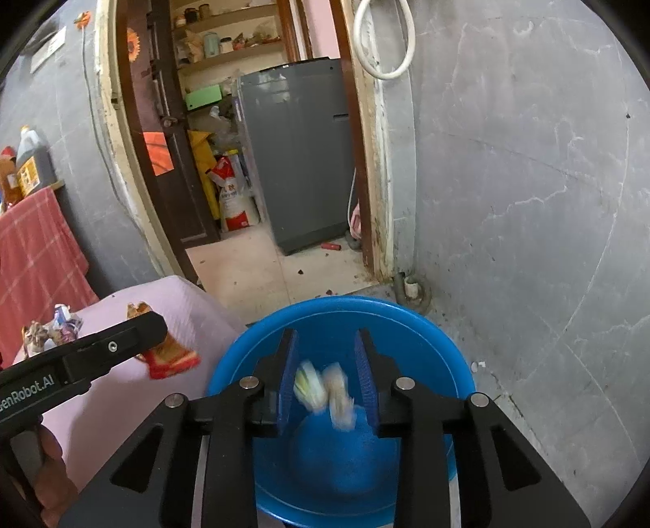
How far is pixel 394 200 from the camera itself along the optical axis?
0.76 metres

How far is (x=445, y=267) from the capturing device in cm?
71.7

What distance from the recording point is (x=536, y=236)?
352 millimetres

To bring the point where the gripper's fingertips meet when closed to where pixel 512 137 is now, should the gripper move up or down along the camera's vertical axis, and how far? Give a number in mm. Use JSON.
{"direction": "up", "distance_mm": 294}

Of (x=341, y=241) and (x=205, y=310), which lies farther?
(x=341, y=241)

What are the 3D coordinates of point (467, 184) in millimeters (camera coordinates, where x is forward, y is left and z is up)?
(512, -355, 213)

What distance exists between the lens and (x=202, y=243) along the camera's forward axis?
1467 mm

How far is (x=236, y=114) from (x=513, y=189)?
1127 millimetres

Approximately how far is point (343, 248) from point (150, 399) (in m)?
1.08

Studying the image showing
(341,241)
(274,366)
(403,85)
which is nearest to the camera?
(274,366)

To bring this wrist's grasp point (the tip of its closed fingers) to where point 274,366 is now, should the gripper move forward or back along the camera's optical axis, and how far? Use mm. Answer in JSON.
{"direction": "back", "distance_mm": 41}

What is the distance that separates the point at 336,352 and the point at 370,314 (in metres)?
0.09

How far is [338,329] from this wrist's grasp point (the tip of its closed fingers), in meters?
0.20

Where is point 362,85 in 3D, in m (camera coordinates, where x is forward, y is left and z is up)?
(0.556, -0.113, 0.524)

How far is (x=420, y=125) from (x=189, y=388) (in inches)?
30.72

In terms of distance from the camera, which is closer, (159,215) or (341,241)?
(159,215)

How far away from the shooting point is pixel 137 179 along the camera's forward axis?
51.8cm

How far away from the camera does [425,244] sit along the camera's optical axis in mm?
799

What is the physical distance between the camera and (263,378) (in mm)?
82

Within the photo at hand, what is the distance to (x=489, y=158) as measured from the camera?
1.342 feet

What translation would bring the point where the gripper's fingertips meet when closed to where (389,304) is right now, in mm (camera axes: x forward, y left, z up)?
(170, -82, -5)

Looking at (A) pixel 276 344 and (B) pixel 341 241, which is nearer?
(A) pixel 276 344

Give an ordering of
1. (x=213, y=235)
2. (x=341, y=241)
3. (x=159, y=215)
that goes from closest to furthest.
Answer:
(x=159, y=215)
(x=341, y=241)
(x=213, y=235)

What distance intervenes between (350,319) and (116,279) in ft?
2.52

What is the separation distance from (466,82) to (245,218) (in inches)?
55.84

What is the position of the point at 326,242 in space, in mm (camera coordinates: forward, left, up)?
(1227, -17, 139)

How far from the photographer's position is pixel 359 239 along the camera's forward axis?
3.737 feet
